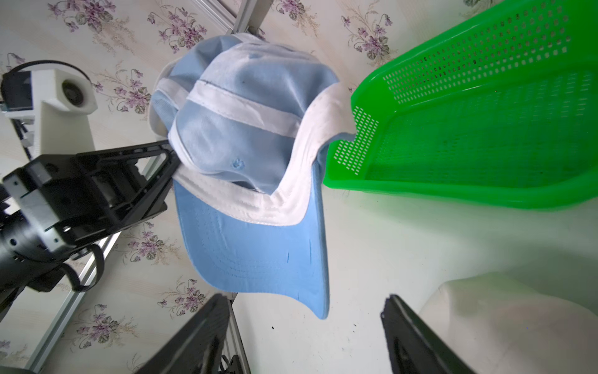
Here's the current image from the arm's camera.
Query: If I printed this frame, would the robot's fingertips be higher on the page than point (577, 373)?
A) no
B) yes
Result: B
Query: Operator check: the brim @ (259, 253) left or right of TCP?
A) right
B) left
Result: B
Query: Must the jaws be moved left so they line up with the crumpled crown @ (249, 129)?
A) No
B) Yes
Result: B
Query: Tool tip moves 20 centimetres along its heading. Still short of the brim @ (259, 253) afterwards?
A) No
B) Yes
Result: A
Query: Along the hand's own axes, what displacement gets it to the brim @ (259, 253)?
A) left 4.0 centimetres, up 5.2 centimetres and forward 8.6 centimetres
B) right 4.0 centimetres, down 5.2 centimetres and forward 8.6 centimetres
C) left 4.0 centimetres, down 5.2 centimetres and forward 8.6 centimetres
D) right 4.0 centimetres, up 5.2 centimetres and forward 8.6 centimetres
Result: C
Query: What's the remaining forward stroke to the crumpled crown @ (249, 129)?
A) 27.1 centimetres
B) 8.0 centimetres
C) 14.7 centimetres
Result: B
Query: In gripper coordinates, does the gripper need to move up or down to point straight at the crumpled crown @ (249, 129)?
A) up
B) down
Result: A
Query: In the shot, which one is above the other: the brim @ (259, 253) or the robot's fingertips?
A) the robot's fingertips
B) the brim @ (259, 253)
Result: B
